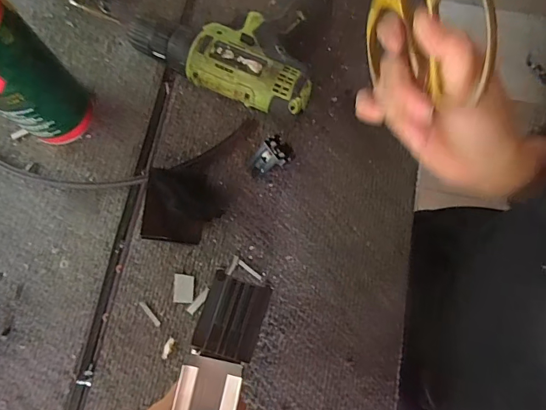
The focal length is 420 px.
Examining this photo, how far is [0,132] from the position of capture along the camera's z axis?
403mm

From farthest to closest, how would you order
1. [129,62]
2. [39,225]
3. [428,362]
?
[129,62], [39,225], [428,362]

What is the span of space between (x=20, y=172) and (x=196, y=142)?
0.536ft

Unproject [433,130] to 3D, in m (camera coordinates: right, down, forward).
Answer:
(0.096, -0.044, 0.246)

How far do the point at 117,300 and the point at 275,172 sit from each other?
183 mm

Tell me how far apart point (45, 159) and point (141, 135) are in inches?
3.65

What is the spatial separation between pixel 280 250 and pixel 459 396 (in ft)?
0.578

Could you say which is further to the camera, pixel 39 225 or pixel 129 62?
pixel 129 62

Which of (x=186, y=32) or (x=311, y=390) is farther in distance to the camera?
(x=186, y=32)

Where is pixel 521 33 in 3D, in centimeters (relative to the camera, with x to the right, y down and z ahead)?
(89.5, -62.0, 146.7)

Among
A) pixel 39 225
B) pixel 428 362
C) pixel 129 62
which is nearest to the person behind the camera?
pixel 428 362

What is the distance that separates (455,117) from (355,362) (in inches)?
8.81

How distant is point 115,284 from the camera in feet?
1.228

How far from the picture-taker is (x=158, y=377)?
0.353 meters

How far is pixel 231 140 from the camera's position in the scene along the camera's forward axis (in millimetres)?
403

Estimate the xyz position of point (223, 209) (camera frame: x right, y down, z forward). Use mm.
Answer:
(-46, 4, 389)

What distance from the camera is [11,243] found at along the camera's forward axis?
37.6cm

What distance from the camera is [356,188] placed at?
0.398 meters

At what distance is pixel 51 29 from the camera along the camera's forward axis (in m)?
0.433

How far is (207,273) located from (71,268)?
0.119m

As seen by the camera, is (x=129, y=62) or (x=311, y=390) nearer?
(x=311, y=390)

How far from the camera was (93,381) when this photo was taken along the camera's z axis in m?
0.352

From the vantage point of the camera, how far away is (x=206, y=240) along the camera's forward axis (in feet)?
1.248
